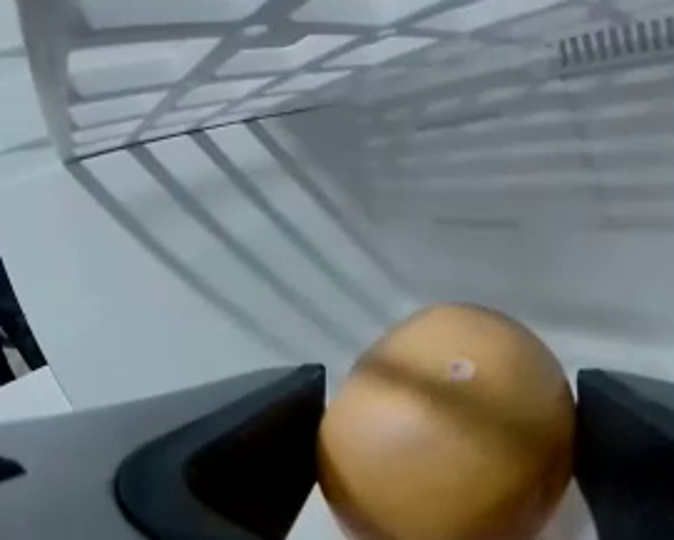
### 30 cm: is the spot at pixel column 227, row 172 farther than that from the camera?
no

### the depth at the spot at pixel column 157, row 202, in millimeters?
~178 mm

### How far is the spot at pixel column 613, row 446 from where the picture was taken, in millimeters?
~66 mm

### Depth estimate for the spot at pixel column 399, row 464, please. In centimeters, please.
~7.6 cm

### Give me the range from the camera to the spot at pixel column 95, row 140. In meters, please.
~0.136 m

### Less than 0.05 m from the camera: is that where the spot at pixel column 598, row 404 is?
no

